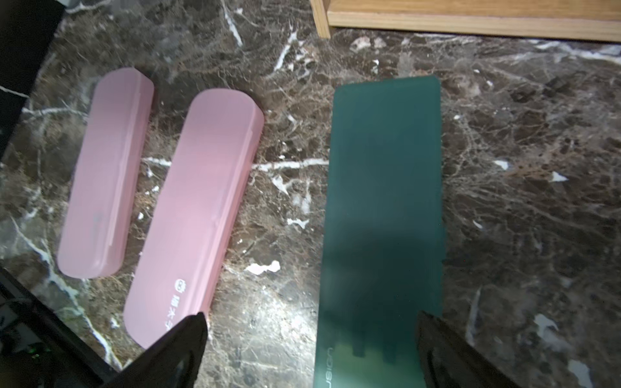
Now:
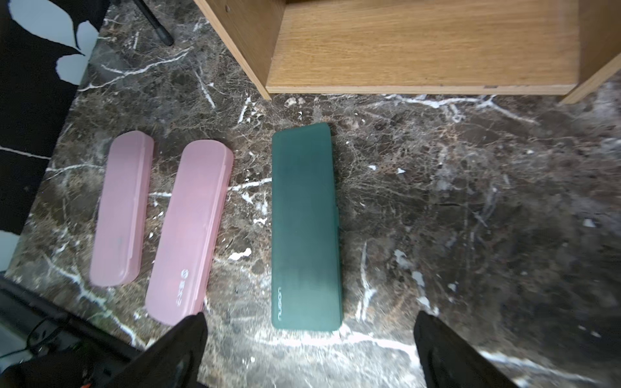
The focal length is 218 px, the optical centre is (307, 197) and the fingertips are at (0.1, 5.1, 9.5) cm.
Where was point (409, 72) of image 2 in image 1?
out of view
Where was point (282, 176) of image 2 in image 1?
[346, 156]
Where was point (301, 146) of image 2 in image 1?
[389, 110]
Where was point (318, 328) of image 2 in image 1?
out of view
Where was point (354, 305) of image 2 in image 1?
out of view
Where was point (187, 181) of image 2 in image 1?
[194, 147]
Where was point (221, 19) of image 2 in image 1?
out of view
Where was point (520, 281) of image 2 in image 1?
out of view
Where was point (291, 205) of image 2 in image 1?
[361, 206]
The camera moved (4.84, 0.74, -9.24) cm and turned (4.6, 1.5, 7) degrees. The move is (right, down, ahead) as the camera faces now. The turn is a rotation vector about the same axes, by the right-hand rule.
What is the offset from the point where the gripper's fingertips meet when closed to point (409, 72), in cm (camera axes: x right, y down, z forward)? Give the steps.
In image 1: out of view, so can't triangulate
Estimated depth ~ 22.4 cm
Right of the camera ~ 10.6 cm
Down from the camera ~ -12.0 cm
Offset = (right, down, depth) - fingertips = (10.6, -12.0, 22.4) - (0.1, 5.1, 9.5) = (10.5, -17.1, 12.9) cm
Between the fingers? no
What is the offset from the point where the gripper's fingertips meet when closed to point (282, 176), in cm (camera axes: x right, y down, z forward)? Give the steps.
In image 1: (346, 156)
Lens distortion: small
Corrected for the turn = (346, 156) rotated by (-4.6, -1.5, -7) degrees = (336, 170)
Shift in x = 336 - 282 = 54 px
Pixels from centre = 336 - 307 = 29 px
Depth = (focal length * move right - pixels from centre * move ahead) / shift = (218 * 4.84 - 29 * (-9.24)) / 54 = (1055.12 - (-267.96)) / 54 = 1323.08 / 54 = 24.5 cm
Right of the camera = (x - centre x) * depth / focal length = (282 - 307) * 24.5 / 218 = -2.8 cm
Down from the camera = (y - centre y) * depth / focal length = (176 - 197) * 24.5 / 218 = -2.4 cm
Offset = (right, down, depth) - fingertips = (-2.8, -2.4, 24.5) - (0.1, 5.1, 9.5) = (-2.9, -7.5, 15.0) cm
Between the fingers? no
